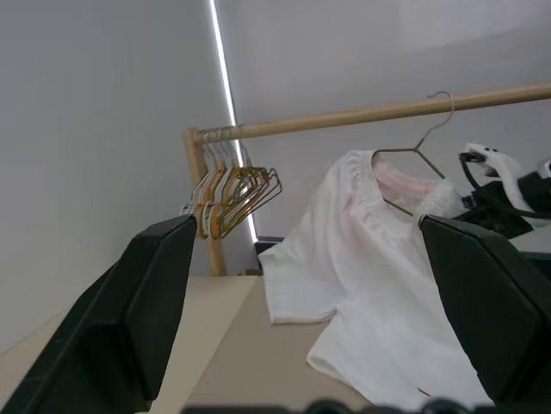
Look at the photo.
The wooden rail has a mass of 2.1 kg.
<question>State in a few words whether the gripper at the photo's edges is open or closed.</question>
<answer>It is open.</answer>
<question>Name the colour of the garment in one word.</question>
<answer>White</answer>
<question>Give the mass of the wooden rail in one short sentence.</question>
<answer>The wooden rail has a mass of 2.1 kg.</answer>
<question>Does the surface at column 343, row 304 appear deeper in the image than the surface at column 388, row 331? True or false?</question>
<answer>True</answer>
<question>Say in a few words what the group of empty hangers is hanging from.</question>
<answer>The wooden rail.</answer>
<question>Distance between the spot at column 369, row 250 and the surface at column 388, row 331 please</question>
<answer>120 millimetres</answer>
<question>Can you tell how far the surface at column 84, row 300 is from the camera?</question>
<answer>64 millimetres</answer>
<question>What's the depth of the wooden rail at column 362, row 115 in this frame?</question>
<answer>641 millimetres</answer>
